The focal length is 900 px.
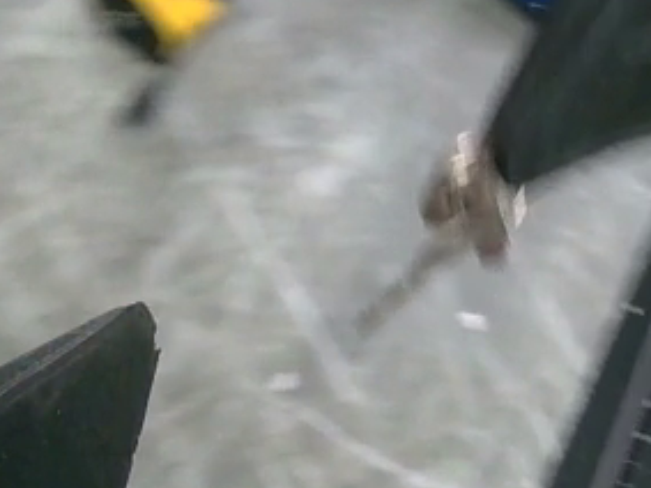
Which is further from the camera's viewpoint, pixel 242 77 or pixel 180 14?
pixel 242 77

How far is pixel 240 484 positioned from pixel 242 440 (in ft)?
0.057

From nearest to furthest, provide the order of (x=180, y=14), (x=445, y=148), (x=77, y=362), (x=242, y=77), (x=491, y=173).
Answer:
(x=77, y=362)
(x=491, y=173)
(x=180, y=14)
(x=242, y=77)
(x=445, y=148)

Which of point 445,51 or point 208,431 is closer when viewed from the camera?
point 208,431

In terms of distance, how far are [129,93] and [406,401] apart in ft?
0.612

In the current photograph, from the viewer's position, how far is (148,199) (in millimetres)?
400

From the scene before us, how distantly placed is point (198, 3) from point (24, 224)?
127 mm

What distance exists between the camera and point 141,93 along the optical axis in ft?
1.369

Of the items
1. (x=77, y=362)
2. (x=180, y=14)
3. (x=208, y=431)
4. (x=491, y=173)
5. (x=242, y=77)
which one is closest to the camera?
(x=77, y=362)

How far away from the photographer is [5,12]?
405mm

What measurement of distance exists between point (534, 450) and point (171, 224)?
0.203m

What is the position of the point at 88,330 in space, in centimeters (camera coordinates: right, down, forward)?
(-3.4, 1.3, 13.7)

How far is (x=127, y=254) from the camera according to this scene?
0.387 m

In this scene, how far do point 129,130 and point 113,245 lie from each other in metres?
0.055

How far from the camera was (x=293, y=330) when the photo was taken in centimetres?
40.6

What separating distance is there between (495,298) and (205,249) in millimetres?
152

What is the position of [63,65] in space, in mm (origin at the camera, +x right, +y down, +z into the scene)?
(-113, -78, 407)

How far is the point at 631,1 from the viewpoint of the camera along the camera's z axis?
0.168 m

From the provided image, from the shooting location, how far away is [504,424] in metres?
0.433

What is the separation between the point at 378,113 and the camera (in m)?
0.471

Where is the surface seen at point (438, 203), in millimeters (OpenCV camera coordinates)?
(24, -8, 189)

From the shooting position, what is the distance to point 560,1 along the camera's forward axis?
17.8 centimetres

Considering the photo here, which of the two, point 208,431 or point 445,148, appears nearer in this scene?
point 208,431
